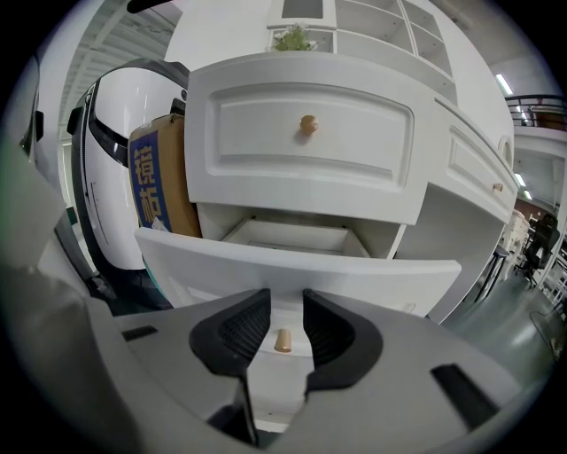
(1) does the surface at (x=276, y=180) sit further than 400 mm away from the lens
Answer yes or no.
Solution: No.
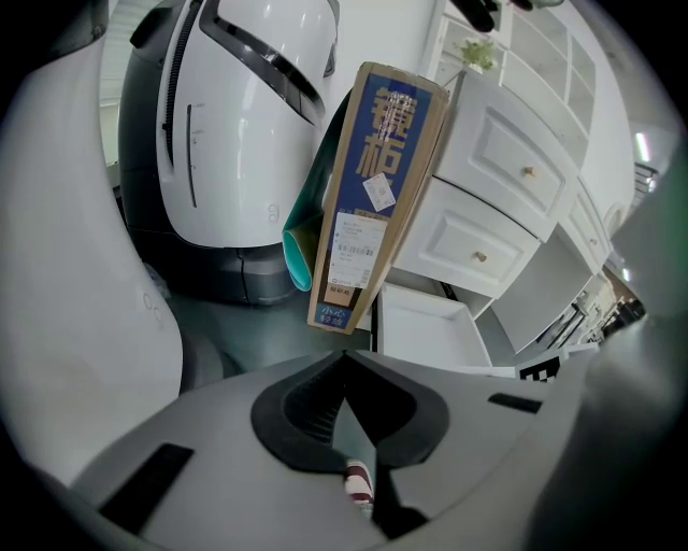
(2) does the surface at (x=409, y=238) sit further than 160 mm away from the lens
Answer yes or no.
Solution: Yes.
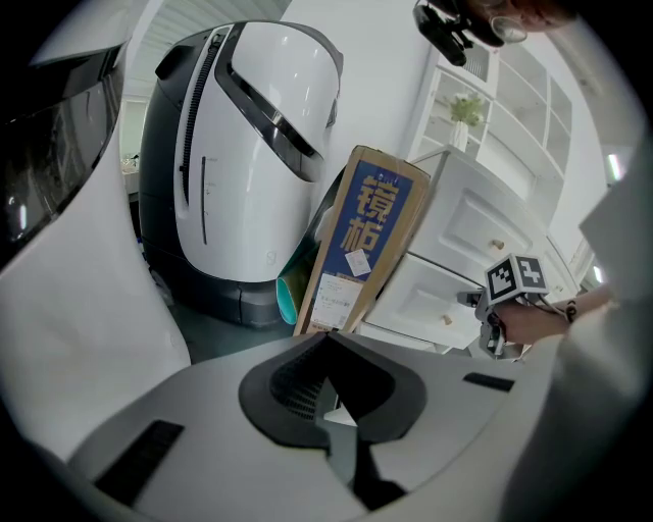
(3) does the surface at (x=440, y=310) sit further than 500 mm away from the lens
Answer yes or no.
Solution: No.
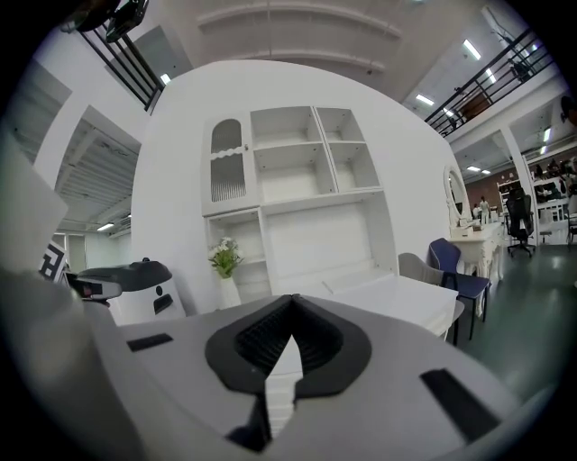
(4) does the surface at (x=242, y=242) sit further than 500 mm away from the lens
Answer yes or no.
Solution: Yes.
